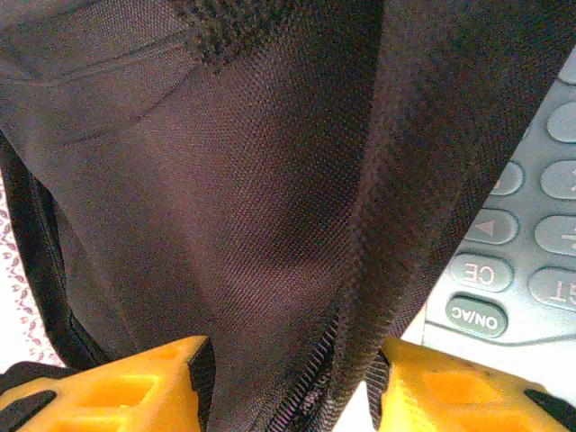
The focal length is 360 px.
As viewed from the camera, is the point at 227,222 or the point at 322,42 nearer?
the point at 322,42

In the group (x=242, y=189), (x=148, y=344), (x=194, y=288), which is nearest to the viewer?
(x=242, y=189)

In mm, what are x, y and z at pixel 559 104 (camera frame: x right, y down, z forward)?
(69, -29, 89)

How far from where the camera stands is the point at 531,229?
9.6 centimetres

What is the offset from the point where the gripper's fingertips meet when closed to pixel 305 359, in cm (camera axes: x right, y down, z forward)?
(0.5, 0.8, 1.6)

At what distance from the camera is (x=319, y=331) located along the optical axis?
10.9cm

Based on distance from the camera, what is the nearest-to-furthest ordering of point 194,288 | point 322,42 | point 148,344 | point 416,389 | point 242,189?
1. point 416,389
2. point 322,42
3. point 242,189
4. point 194,288
5. point 148,344

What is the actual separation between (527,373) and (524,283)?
0.026 meters

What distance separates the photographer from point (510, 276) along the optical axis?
100mm

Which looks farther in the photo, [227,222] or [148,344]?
[148,344]

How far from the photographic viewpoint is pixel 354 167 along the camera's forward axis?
0.104 meters

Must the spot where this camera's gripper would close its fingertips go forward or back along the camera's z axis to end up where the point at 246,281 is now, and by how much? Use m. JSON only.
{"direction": "forward", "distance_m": 0.030}

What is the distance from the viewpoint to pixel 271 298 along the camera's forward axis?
4.71 inches

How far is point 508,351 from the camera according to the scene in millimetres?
102

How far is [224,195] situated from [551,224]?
95mm

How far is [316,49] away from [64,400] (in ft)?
0.313

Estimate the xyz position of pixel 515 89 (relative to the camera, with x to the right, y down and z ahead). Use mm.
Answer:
(55, -32, 85)

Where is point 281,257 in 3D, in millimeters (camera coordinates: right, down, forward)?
(-2, 12, 114)

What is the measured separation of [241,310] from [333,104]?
3.01 inches

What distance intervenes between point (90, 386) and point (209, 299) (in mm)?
72

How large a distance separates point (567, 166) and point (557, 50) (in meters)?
0.028

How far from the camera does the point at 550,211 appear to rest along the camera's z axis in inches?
3.64

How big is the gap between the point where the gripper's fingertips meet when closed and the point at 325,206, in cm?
4.3

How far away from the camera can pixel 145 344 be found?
17.1cm

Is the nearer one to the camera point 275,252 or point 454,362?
point 454,362

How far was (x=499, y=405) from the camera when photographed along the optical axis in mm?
59

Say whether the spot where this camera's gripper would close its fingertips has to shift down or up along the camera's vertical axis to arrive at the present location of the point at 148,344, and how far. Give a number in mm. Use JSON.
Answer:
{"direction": "down", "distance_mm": 24}
